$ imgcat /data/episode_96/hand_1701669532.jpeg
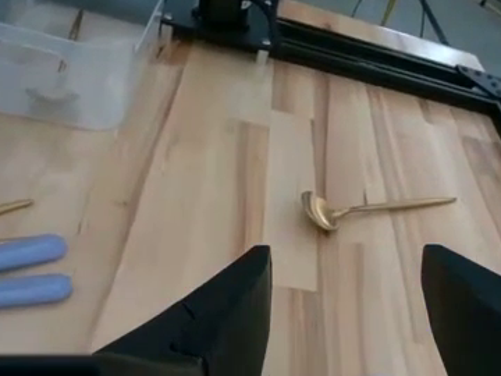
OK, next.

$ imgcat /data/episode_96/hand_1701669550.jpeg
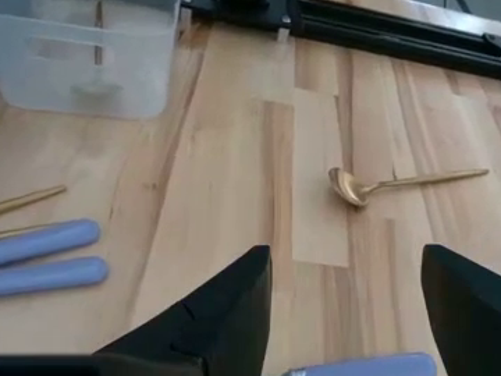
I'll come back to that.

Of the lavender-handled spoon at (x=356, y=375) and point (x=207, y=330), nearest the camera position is point (x=207, y=330).
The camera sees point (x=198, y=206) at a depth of 13 inches.
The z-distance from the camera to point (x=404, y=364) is 10 inches.
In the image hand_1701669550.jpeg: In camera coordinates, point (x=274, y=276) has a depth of 12 inches.
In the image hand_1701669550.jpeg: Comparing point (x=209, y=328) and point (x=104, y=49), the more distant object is point (x=104, y=49).
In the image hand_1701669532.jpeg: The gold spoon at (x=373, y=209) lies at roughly 15 inches from the camera.
